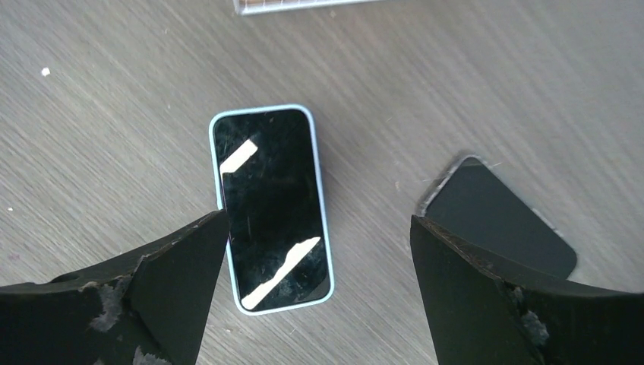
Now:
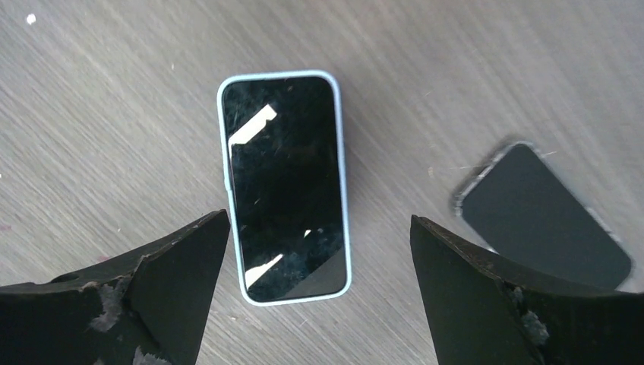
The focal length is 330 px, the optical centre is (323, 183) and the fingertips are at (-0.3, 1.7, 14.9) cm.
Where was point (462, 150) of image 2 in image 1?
[423, 165]
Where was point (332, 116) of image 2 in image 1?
[309, 142]
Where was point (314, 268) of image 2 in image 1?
[300, 277]
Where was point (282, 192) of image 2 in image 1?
[268, 210]
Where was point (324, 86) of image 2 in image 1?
[300, 117]
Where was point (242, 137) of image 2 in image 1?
[232, 164]
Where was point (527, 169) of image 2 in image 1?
[479, 179]
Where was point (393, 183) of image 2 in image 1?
[365, 197]
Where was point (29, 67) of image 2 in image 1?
[41, 112]
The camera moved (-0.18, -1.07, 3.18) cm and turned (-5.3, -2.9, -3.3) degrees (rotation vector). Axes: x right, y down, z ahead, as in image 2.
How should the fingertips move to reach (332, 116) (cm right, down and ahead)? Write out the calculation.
Match in image 1: (309, 142)
Lens distortion: small
Without the rotation = (309, 142) rotated by (5.3, 2.9, 3.3) degrees = (329, 110)
Shift in y = 110 − 116 = -6 px, too small to triangulate
Depth ≈ 20.7 cm
Right of the camera = (x − centre x) × depth ÷ focal length = (332 − 323) × 20.7 ÷ 330 = 0.6 cm
Down from the camera = (y − centre y) × depth ÷ focal length = (116 − 183) × 20.7 ÷ 330 = -4.2 cm
Offset = (right, down, depth) − fingertips = (0.6, -4.2, 20.7) − (-0.3, 1.7, 14.9) = (0.9, -5.9, 5.8) cm
If I closed now, would that point be between the fingertips? no
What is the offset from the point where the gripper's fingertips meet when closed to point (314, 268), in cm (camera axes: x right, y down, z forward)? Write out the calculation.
Match in image 1: (300, 277)
Lens distortion: small
Without the rotation = (300, 277) rotated by (5.3, 2.9, 3.3) degrees = (313, 244)
Shift in y = 244 − 268 = -24 px
Pixels from centre = 244 − 183 = 61 px
Depth = (focal length × move down − pixels from centre × move ahead) ÷ shift = (330 × (-1.07) − 61 × 3.18) ÷ (-24) = (-353.1 − 193.98) ÷ (-24) = -547.08 ÷ (-24) = 22.8 cm
Right of the camera = (x − centre x) × depth ÷ focal length = (314 − 323) × 22.8 ÷ 330 = -0.6 cm
Down from the camera = (y − centre y) × depth ÷ focal length = (268 − 183) × 22.8 ÷ 330 = 5.9 cm
Offset = (right, down, depth) − fingertips = (-0.6, 5.9, 22.8) − (-0.3, 1.7, 14.9) = (-0.3, 4.2, 7.9) cm
If I closed now, would that point be between the fingertips? no
